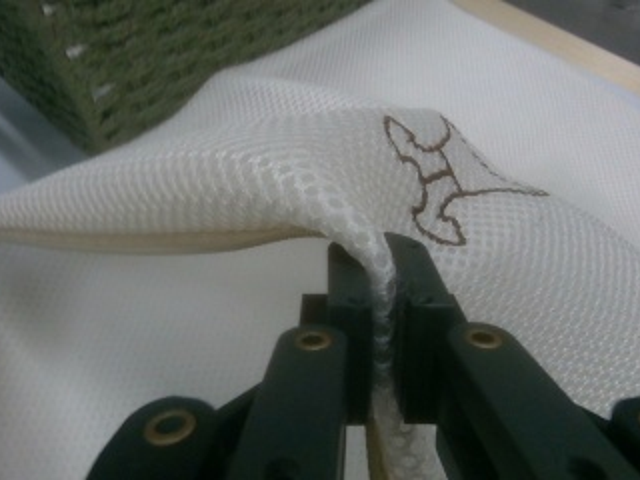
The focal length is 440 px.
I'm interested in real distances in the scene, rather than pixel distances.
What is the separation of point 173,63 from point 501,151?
0.199 meters

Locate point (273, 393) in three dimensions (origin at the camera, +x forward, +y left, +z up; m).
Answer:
(0.060, 0.006, -0.021)

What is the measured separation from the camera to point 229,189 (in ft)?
0.339

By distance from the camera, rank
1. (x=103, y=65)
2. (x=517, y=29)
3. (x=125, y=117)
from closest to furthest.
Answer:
(x=103, y=65) < (x=125, y=117) < (x=517, y=29)

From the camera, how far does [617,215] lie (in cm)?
24.2

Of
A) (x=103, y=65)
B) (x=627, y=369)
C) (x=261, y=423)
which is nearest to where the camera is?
(x=261, y=423)

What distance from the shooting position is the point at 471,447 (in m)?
0.065

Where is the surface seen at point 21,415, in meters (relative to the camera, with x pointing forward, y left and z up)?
(0.168, 0.114, -0.067)

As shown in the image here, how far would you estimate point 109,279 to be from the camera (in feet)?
0.623

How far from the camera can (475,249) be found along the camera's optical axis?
0.541 feet

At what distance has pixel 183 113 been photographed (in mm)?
261

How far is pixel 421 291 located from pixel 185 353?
135 millimetres

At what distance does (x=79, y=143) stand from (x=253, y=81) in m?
0.111

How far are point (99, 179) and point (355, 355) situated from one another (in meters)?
0.090

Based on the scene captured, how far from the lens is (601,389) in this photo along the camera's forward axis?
141 mm

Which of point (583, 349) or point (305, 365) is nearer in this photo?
point (305, 365)

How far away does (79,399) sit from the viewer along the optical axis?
17.3 centimetres

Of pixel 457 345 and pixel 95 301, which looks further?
pixel 95 301

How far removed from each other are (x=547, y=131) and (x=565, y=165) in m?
0.028

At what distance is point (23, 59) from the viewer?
228 millimetres

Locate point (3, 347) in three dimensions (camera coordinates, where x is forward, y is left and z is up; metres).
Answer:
(0.173, 0.125, -0.042)

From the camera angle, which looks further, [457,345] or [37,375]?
[37,375]

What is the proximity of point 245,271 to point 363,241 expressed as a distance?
115 mm
